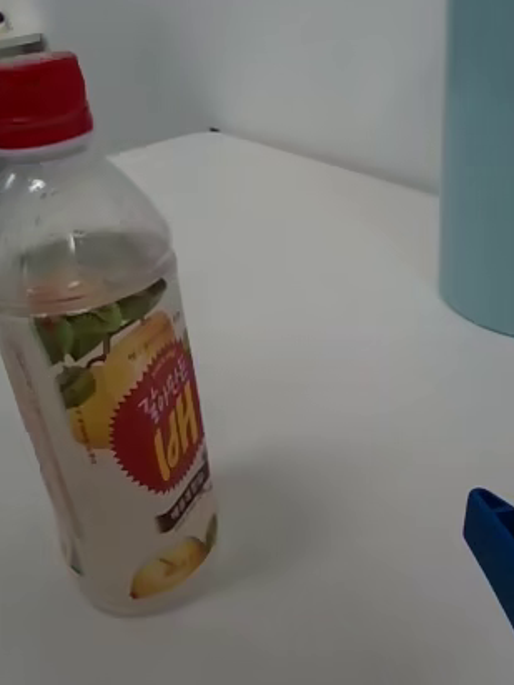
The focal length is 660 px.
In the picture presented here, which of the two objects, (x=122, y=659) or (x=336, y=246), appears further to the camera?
(x=336, y=246)

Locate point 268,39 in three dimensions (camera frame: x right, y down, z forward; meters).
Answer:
(0.014, -0.370, 0.788)

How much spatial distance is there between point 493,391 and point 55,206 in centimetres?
27.1

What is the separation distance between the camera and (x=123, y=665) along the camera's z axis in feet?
0.803

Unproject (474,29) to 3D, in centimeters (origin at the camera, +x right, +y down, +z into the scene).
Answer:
(11.6, -16.7, 34.9)

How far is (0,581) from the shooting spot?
0.927 feet

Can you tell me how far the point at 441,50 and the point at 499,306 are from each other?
30.0 cm

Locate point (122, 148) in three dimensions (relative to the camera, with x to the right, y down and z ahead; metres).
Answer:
(-0.271, -0.390, 1.296)

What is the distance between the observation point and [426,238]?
55.4cm

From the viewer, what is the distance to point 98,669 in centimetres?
24.4

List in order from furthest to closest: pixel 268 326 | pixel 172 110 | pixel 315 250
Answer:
pixel 172 110
pixel 315 250
pixel 268 326

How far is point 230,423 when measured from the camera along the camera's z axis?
365 millimetres

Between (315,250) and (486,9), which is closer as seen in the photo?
(486,9)

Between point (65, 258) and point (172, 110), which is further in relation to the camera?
point (172, 110)

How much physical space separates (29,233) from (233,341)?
0.856 ft

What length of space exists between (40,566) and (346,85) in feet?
1.962

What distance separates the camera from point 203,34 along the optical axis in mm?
904

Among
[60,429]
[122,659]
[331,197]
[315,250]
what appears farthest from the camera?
[331,197]

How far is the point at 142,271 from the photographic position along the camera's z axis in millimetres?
198

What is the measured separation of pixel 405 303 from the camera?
1.523 feet

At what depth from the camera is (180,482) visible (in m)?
0.244

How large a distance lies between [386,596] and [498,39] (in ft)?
0.912

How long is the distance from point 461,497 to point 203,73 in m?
0.807
